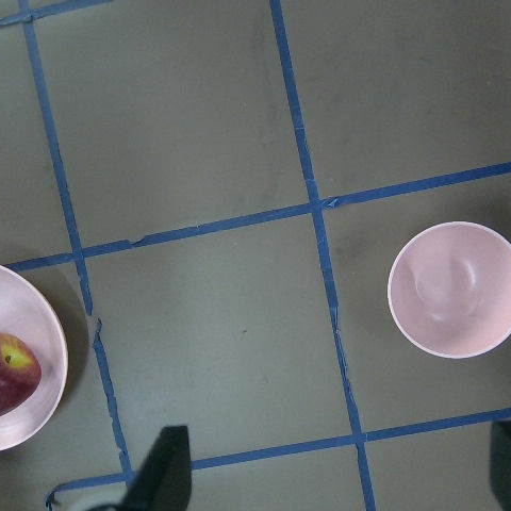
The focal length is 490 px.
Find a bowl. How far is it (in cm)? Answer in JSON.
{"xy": [458, 281], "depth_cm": 46.5}
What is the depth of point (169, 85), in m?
0.466
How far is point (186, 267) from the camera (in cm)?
48.1
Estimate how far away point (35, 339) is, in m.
0.490
